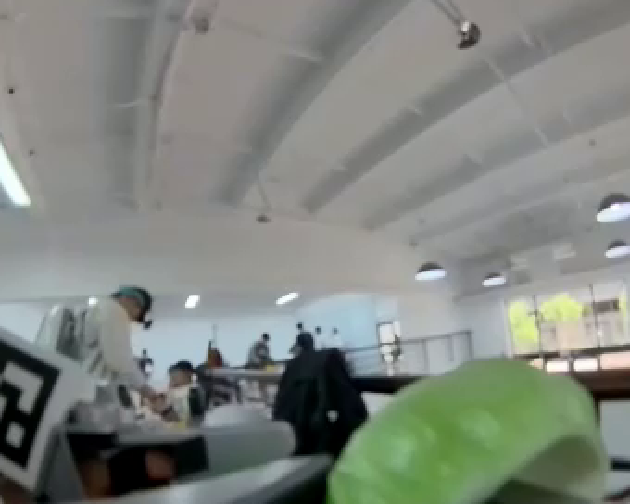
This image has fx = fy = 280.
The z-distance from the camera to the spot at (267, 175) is 14.3 ft.
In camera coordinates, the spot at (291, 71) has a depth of 9.0 ft.
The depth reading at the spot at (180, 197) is 14.4 ft.
